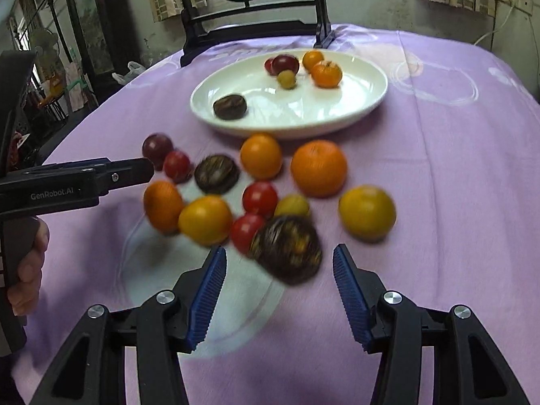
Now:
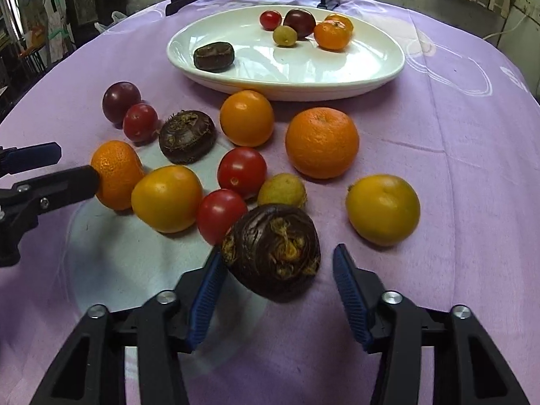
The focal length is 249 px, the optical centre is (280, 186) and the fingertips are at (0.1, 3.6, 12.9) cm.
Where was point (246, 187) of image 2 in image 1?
[265, 209]
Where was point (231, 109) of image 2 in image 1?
[248, 151]
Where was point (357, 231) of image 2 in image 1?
[349, 231]
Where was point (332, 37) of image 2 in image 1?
[326, 77]
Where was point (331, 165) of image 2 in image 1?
[326, 185]
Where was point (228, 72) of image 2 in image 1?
[243, 119]
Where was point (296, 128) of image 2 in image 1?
[297, 160]
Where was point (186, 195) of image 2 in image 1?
[220, 216]
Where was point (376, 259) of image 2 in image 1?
[367, 253]
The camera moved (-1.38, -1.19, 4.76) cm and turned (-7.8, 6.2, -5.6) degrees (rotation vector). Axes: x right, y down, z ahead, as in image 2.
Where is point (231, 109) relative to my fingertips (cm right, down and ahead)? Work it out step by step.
Match in image 1: (248, 151)
Lens distortion: small
Corrected for the turn = (248, 151) rotated by (7.8, -6.2, 5.6) degrees = (224, 110)
Disparity in x = 224 - 231 = -7 px, too small to triangulate
Depth by eye ≈ 15.5 cm
Right of the camera ≈ -3.2 cm
Down from the camera ≈ -5.1 cm
Offset = (right, down, depth) - fingertips = (-3.2, -5.1, 15.5) - (0.1, 3.6, 12.9) = (-3.3, -8.7, 2.6) cm
Would closing now pinch that exact spot? no
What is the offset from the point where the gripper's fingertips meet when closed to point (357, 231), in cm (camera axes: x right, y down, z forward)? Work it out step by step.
Match in image 1: (349, 231)
Lens distortion: small
Corrected for the turn = (349, 231) rotated by (7.8, -6.2, 5.6) degrees = (317, 201)
Disparity in x = 317 - 357 = -40 px
Pixels from centre = 317 - 280 = 37 px
Depth = (focal length * move right - pixels from centre * move ahead) / disparity = (249 * (-1.38) - 37 * 4.76) / (-40) = (-343.62 - 176.12) / (-40) = -519.74 / (-40) = 13.0 cm
Right of the camera ≈ 4.2 cm
Down from the camera ≈ 2.4 cm
Offset = (right, down, depth) - fingertips = (4.2, 2.4, 13.0) - (0.1, 3.6, 12.9) = (4.1, -1.2, 0.1) cm
Would closing now pinch that exact spot? maybe
